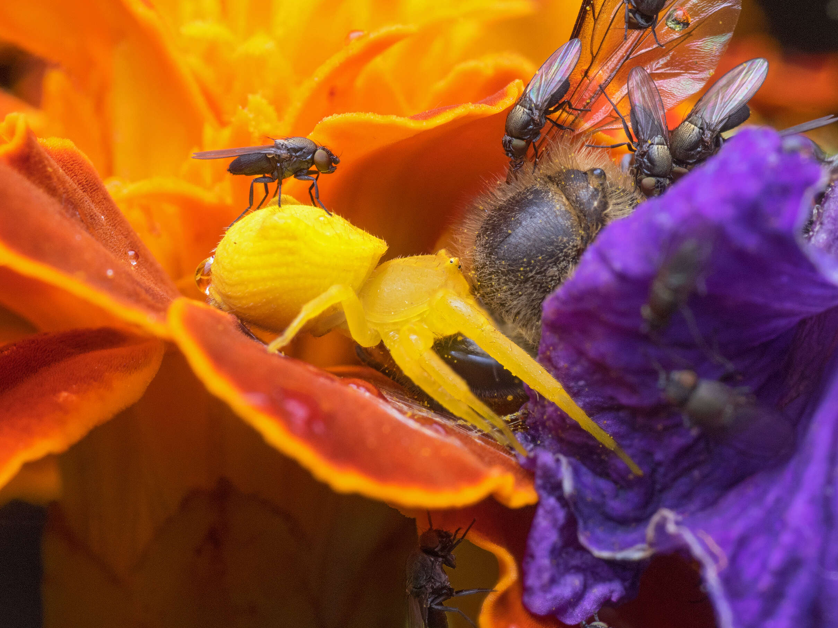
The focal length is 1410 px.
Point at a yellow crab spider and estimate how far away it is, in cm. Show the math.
Position in the image: (369, 306)
Opposite edges: (225, 236), (640, 472)
Apparent size = sqrt((640 - 225)^2 + (472 - 236)^2) = 477 px
Physical size ≈ 1.4 cm
Depth = focal length * physical size / apparent size = 1410 * 1.4 / 477 = 4.1 cm
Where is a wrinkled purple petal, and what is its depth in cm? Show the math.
Position in the image: (722, 315)
Opposite edges: (540, 610), (776, 137)
Apparent size = sqrt((776 - 540)^2 + (610 - 137)^2) = 529 px
Physical size ≈ 1.3 cm
Depth = focal length * physical size / apparent size = 1410 * 1.3 / 529 = 3.5 cm
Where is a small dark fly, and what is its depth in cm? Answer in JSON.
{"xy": [279, 164], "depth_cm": 4.1}
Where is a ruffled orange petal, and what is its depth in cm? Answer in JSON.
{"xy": [343, 424], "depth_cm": 3.3}
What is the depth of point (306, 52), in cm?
4.6
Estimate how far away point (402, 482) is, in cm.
3.2
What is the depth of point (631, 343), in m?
0.034
